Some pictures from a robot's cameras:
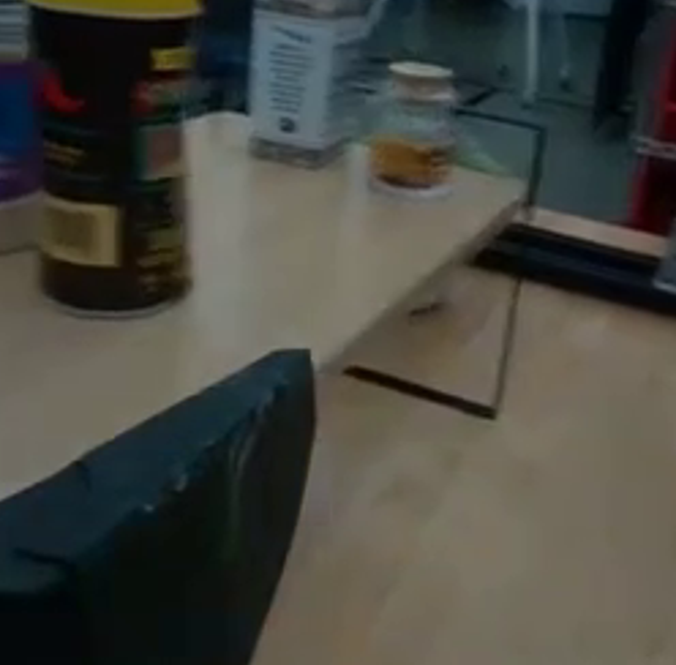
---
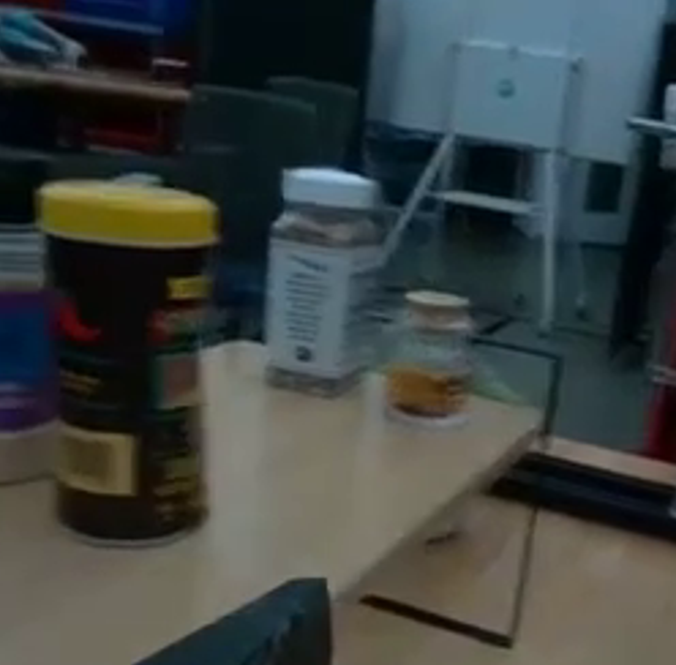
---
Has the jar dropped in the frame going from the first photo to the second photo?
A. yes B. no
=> A
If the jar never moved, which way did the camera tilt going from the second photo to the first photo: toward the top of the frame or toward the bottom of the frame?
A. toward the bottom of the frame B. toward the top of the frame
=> A
